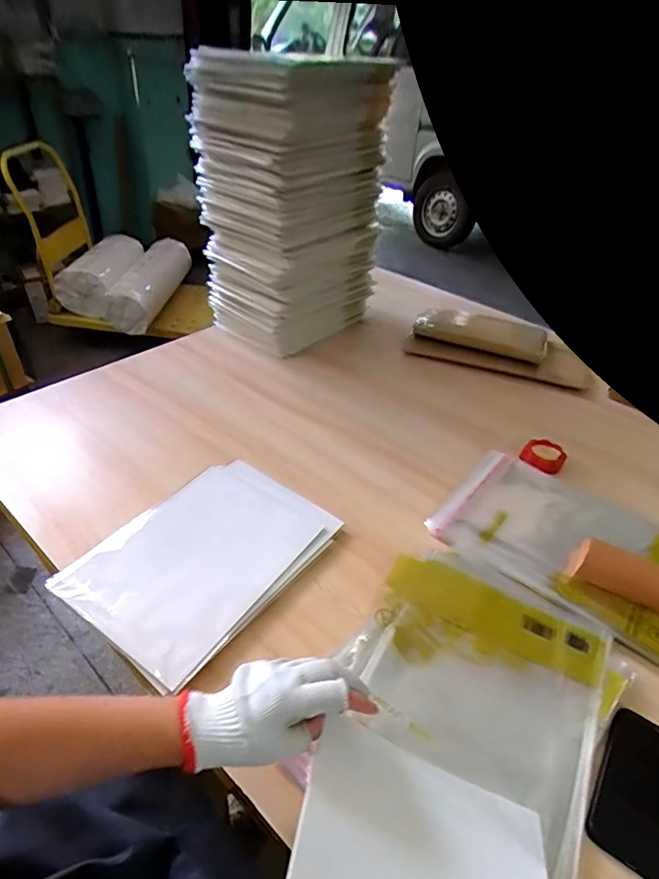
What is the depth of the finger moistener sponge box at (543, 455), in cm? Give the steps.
Opposite edges: (524, 445), (563, 465)
Real size ≈ 7.3 cm
Apparent size = √((563 − 524)² + (465 − 445)²) = 44 px
Focal length ≈ 490 px
Distance = focal length × real size / apparent size = 490 × 7.3 / 44 = 81.3 cm
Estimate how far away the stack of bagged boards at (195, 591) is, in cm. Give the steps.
Opposite edges: (109, 643), (276, 481)
Real size ≈ 30.9 cm
Apparent size = √((276 − 109)² + (643 − 481)²) = 233 px
Distance = focal length × real size / apparent size = 490 × 30.9 / 233 = 65.0 cm
